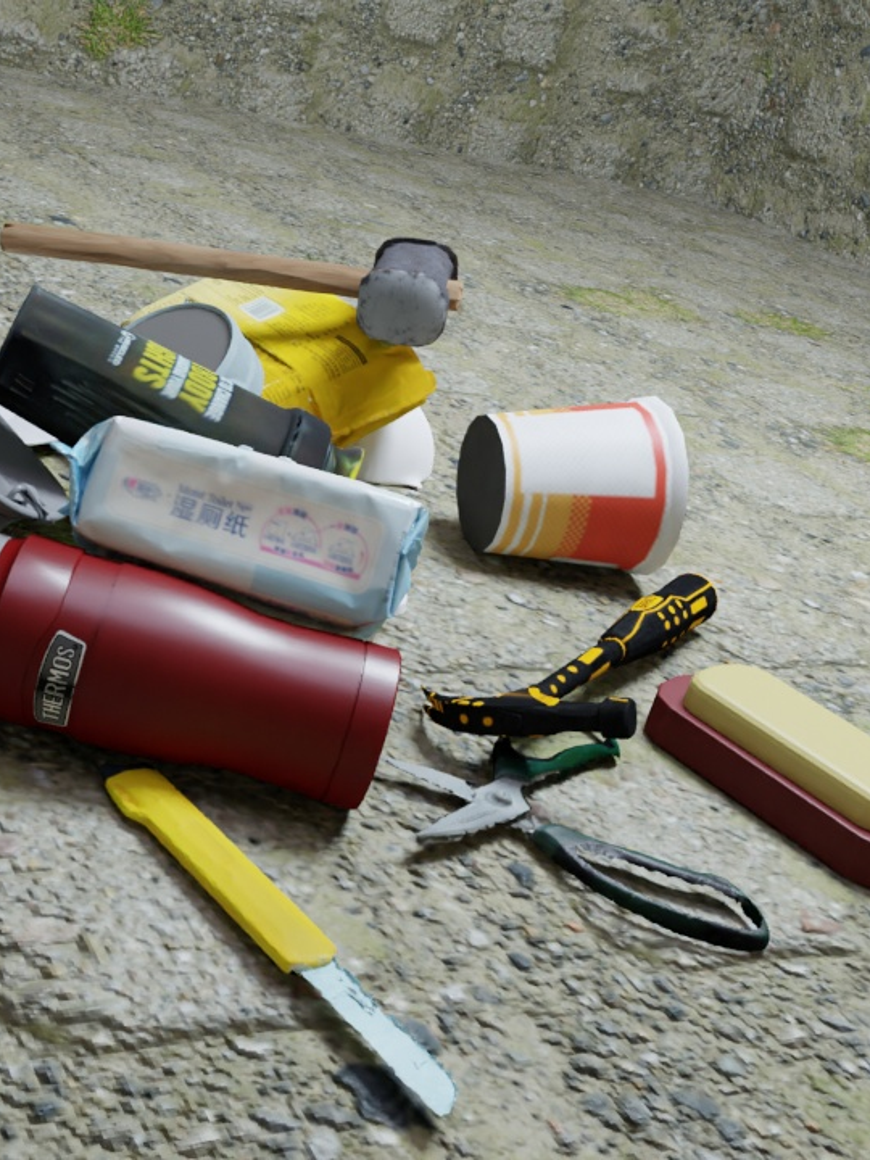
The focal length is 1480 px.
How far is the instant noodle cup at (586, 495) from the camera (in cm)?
101.3
